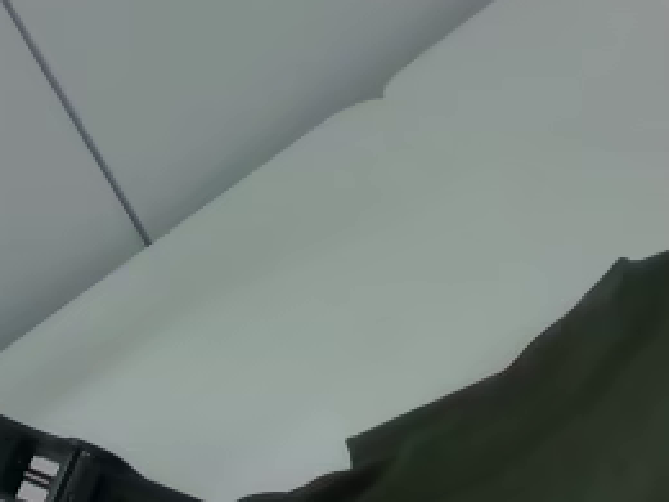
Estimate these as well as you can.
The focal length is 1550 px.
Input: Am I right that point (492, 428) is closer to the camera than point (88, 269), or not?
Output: yep
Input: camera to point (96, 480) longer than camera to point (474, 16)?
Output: nope
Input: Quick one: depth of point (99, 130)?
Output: 0.872 metres
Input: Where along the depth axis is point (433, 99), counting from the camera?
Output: 0.868 metres
